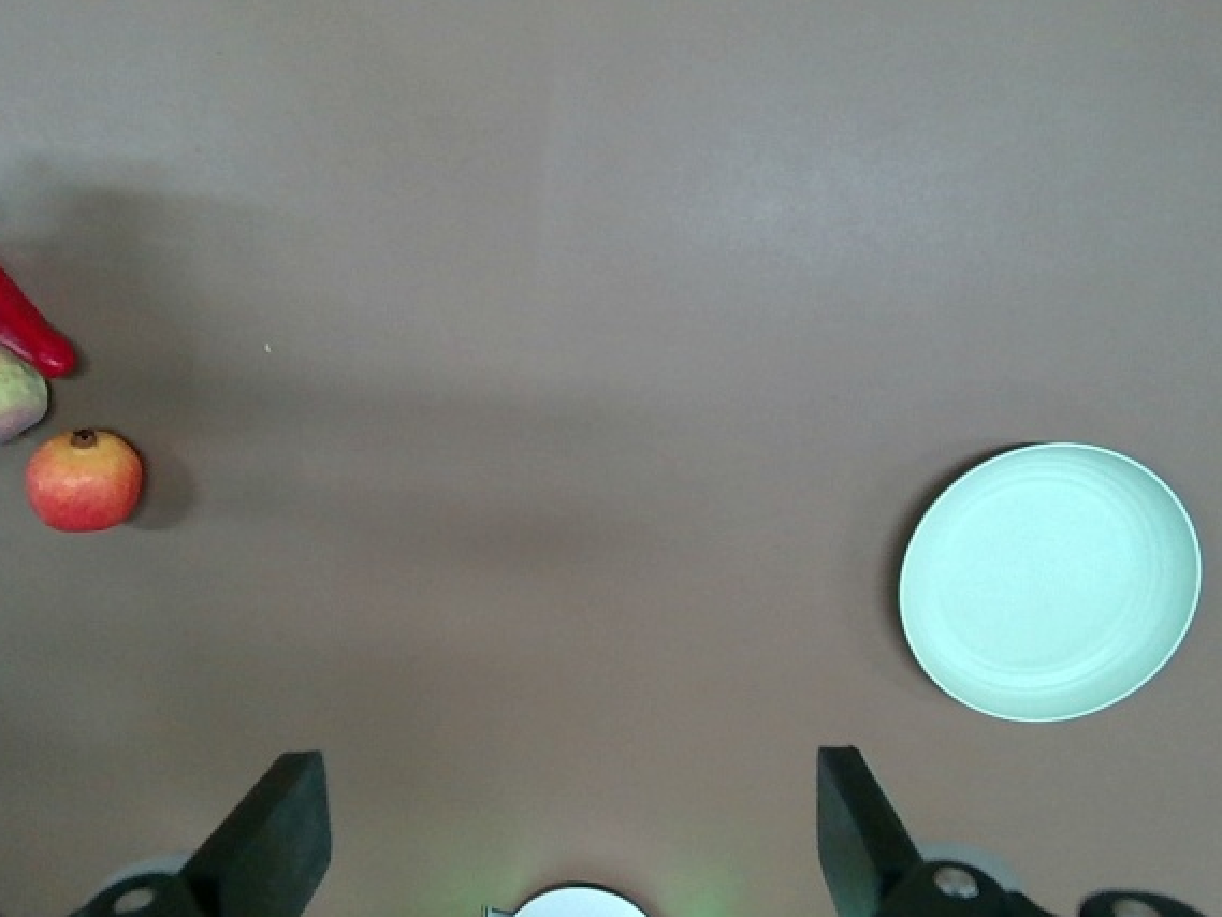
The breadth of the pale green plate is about 226 millimeters.
